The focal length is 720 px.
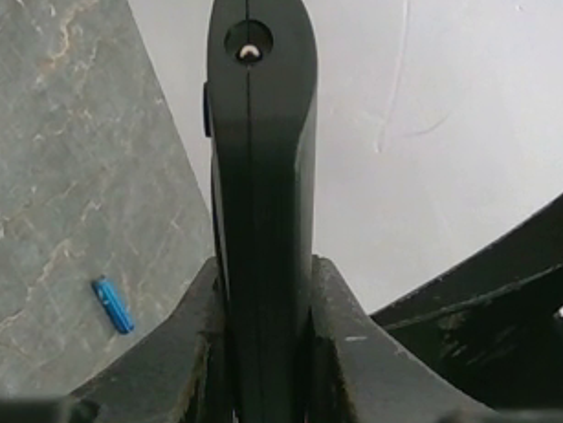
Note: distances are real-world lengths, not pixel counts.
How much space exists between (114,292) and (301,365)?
39.3cm

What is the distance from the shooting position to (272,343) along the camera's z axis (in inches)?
4.01

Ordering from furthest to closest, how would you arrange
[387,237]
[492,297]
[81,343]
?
[387,237] > [81,343] > [492,297]

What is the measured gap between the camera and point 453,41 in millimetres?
734

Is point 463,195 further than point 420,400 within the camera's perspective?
Yes

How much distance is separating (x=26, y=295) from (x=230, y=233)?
13.41 inches

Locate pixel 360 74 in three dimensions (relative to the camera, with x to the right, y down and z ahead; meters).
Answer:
(0.083, -0.145, 0.751)

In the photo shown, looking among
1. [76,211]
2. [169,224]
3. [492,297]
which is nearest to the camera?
[492,297]

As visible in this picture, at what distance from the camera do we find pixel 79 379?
424mm

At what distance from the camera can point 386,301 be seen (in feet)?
2.633

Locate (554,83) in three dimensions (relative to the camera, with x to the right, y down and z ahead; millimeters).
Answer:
(281, -132, 731)

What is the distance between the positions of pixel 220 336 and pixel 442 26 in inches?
26.96

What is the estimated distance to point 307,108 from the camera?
0.081m

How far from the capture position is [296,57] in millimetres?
84

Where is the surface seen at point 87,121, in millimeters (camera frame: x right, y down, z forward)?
(-148, -69, 545)

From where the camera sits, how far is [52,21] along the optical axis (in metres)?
0.539

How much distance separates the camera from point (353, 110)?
760mm

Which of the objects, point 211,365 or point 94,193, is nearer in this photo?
point 211,365

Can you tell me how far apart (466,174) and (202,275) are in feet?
2.186

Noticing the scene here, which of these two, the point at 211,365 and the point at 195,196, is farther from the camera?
the point at 195,196

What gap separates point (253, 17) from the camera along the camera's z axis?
8.5 cm

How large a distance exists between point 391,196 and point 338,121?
100 millimetres

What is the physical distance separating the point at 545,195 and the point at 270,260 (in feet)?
2.368
